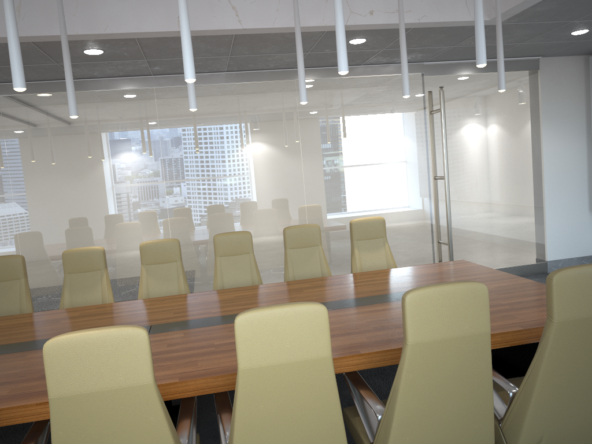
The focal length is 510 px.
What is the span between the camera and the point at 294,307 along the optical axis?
2.33m

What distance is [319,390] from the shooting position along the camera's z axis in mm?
2423

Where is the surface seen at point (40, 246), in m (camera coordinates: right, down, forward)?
(-3.50, 0.34, 7.02)

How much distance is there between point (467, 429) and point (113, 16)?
4645mm

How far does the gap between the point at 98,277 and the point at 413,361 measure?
4010 mm

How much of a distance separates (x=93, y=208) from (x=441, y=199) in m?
5.18

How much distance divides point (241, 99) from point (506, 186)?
4438 mm

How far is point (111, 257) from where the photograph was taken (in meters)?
7.20

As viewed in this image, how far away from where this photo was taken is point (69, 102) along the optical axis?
432cm

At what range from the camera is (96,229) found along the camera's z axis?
7129 mm

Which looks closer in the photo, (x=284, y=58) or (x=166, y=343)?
(x=166, y=343)

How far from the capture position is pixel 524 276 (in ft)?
27.5

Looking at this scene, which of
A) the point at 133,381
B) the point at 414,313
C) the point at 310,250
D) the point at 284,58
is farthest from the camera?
the point at 284,58

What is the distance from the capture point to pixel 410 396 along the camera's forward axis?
8.35 ft

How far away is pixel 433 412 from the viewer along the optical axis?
2.61 metres

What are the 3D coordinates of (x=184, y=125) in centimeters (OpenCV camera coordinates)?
(-158, -136, 724)

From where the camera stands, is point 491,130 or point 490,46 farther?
point 491,130

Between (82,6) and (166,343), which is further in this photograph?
(82,6)

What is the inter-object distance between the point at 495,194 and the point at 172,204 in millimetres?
5051

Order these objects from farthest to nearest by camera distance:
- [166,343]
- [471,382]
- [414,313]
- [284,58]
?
[284,58], [166,343], [471,382], [414,313]

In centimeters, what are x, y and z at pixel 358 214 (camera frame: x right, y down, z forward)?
(95, -11, 781)

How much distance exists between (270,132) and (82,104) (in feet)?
8.51

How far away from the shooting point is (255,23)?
5.20 meters
